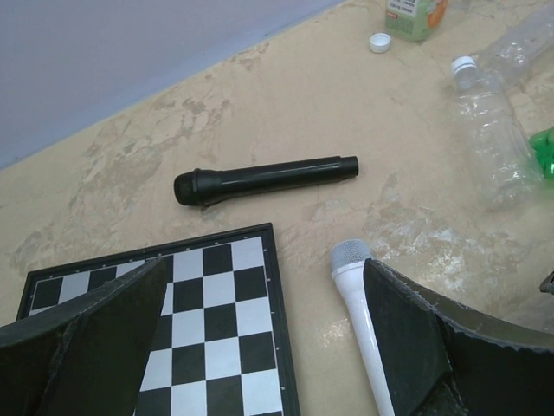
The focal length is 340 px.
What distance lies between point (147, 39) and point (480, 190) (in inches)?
21.29

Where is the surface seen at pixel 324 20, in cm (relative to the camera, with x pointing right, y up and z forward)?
(7.5, 34.4, 60.6)

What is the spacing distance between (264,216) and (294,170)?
0.226 ft

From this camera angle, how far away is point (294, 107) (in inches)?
20.18

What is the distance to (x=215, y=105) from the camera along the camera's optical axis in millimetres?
544

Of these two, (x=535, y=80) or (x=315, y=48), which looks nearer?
(x=535, y=80)

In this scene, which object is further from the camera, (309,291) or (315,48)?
(315,48)

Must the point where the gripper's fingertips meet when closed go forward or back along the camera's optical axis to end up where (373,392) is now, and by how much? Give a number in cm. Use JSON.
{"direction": "forward", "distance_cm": 15.0}

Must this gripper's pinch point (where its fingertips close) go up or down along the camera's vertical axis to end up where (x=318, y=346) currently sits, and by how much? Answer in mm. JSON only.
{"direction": "down", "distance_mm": 114}

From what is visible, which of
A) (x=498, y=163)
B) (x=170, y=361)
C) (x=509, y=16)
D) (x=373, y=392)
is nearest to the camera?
(x=373, y=392)

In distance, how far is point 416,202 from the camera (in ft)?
1.32

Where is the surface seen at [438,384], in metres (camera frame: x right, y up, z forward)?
(0.037, -0.041, 0.079)

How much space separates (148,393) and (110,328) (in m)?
0.28

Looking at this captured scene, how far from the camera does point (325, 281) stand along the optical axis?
0.38 meters

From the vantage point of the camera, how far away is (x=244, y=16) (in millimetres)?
591

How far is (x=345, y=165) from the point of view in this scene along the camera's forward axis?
1.362 feet

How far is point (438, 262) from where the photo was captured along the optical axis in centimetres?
36.5

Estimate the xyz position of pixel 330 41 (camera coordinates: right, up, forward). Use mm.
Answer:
(82, 290, 574)

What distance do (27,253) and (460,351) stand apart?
1.816ft

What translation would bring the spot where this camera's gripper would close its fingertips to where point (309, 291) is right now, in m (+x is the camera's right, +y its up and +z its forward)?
(0.038, -0.065, 0.224)

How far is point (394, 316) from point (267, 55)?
0.57 meters

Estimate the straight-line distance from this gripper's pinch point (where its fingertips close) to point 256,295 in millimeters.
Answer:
221

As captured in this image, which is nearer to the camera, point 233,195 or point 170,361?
point 170,361

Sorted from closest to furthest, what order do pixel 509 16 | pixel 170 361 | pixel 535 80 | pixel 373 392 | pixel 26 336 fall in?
pixel 26 336, pixel 373 392, pixel 170 361, pixel 535 80, pixel 509 16

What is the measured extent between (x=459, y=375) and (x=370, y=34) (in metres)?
0.61

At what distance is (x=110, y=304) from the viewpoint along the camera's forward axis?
0.10 meters

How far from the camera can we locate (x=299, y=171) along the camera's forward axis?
1.370ft
